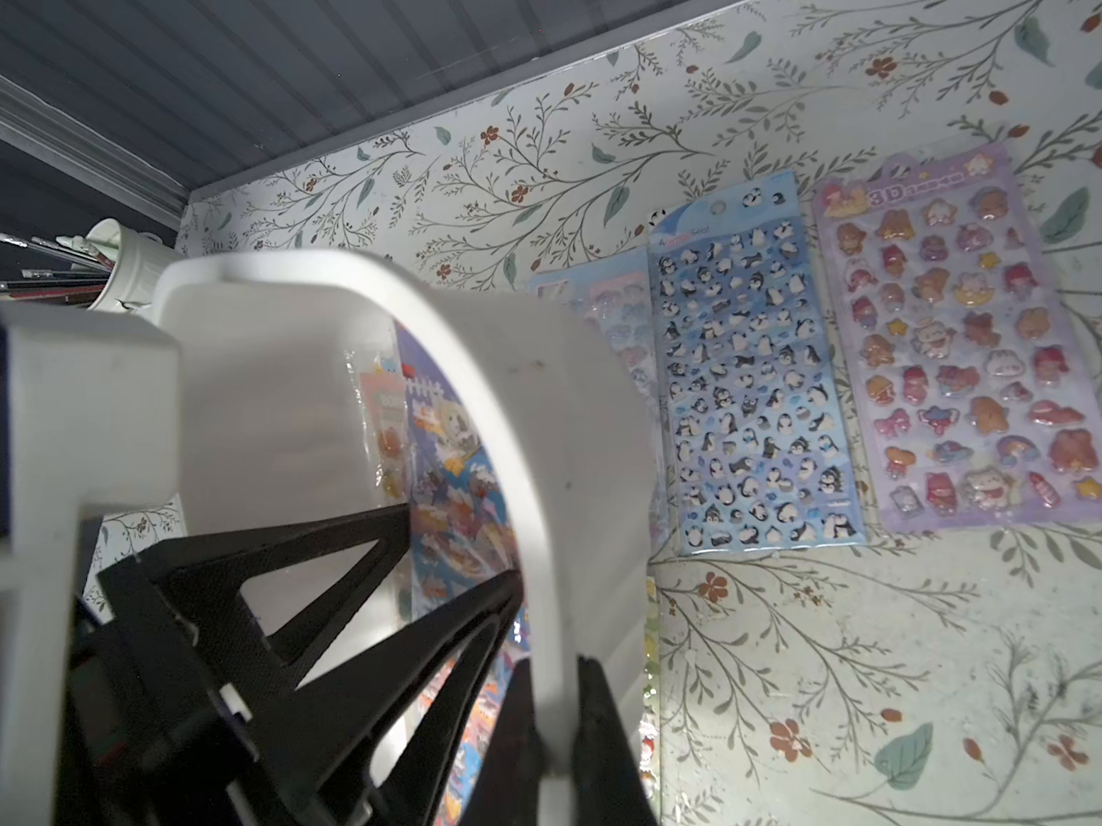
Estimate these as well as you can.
**Question:** how far between the blue penguin sheet at (753, 382) and the purple sheet at (966, 344)
**Answer:** 10.6 centimetres

**Question:** The purple sheet at (966, 344) — depth?
**Answer:** 25.0 centimetres

